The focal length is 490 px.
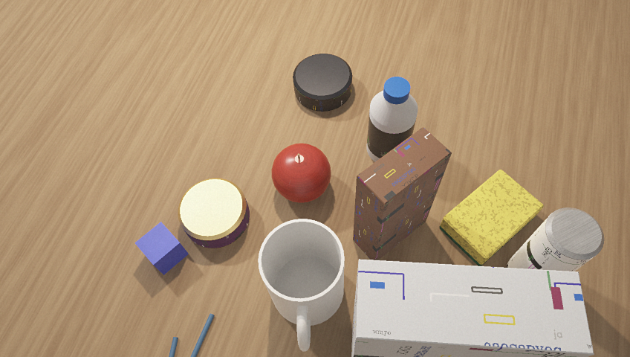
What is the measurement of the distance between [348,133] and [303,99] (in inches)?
3.14

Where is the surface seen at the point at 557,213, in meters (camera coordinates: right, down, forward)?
(0.233, 0.033, 0.468)

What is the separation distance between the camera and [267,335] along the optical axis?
21.90 inches

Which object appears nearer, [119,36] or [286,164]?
[286,164]

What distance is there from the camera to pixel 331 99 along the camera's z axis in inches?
26.65

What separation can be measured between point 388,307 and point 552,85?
0.513 meters

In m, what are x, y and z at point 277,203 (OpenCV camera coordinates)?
(-0.049, 0.032, 0.636)

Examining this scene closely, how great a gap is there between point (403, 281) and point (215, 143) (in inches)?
15.97

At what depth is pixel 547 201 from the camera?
61.9 centimetres

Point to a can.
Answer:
(214, 213)

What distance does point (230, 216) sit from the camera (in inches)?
23.29

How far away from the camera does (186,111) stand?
71.5 cm

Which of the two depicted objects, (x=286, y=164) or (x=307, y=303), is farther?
(x=286, y=164)

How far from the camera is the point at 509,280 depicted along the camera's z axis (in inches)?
13.98

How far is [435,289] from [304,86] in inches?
15.84

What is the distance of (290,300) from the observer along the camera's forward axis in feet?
1.527

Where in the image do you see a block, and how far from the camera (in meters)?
[161,248], 0.572 meters

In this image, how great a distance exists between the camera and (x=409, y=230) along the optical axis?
59.1cm

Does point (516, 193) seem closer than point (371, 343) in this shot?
No
